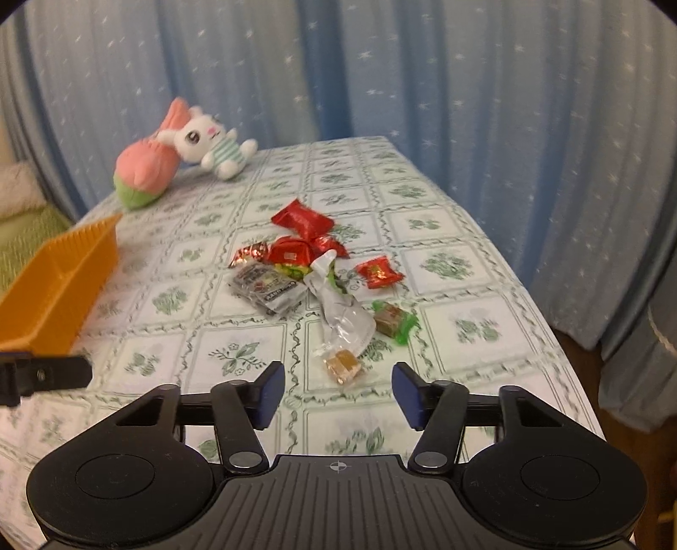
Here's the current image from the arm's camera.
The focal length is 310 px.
> Quick one: the spot at column 241, row 353 or the spot at column 520, row 428, which is farther out from the camera? Answer in a sentence.
In this photo, of the spot at column 520, row 428 and the spot at column 241, row 353, the more distant one is the spot at column 241, row 353.
> The spot at column 603, row 242 or the spot at column 421, row 219, farther from camera? Answer in a sentence.
Between the spot at column 421, row 219 and the spot at column 603, row 242, the one that lies farther from the camera is the spot at column 603, row 242.
> Determine whether the spot at column 600, row 289 is positioned farther from the camera than the spot at column 414, row 471. Write 1 for yes and 0 for no.
1
> distance from camera to the spot at column 173, row 314, in metres? A rough figure will do. Answer in a sentence.
The camera is separated from the spot at column 173, row 314 by 0.30 metres.
